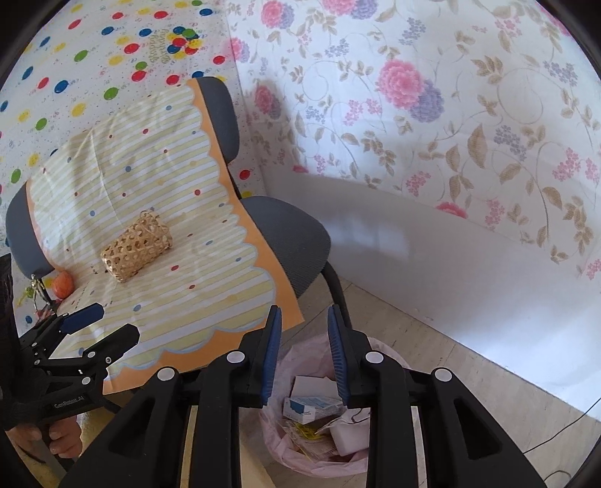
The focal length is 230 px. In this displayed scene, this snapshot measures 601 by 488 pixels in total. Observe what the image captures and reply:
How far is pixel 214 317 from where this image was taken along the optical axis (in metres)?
0.26

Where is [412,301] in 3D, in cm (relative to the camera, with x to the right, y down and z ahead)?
(35.0, 14.5, 66.9)

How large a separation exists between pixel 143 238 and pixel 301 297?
62.3cm

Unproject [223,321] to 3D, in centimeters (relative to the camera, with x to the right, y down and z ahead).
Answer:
(-9.3, 7.7, 25.4)

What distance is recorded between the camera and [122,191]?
40.0 centimetres

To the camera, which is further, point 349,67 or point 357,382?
point 349,67

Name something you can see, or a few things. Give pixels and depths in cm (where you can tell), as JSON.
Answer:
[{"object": "pink-bagged trash bin", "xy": [274, 439], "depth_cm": 27.3}, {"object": "woven bamboo basket", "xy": [137, 246], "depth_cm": 34.1}, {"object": "blue-and-white milk carton", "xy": [312, 407], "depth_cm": 36.1}, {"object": "apple", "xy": [62, 283]}, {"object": "floral wall", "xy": [451, 131], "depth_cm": 33.3}]

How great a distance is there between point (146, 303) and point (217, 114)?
440 mm

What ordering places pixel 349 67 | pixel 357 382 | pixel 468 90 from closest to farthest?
pixel 357 382 → pixel 468 90 → pixel 349 67

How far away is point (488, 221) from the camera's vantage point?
364 millimetres

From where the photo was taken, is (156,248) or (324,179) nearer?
(156,248)

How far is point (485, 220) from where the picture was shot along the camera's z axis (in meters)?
0.37

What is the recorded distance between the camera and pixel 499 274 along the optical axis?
0.39 meters

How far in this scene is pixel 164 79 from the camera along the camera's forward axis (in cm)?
48.9

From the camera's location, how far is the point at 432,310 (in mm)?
618

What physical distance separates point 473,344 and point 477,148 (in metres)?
0.56

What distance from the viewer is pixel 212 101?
43.3cm

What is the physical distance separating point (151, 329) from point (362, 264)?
66.1 centimetres
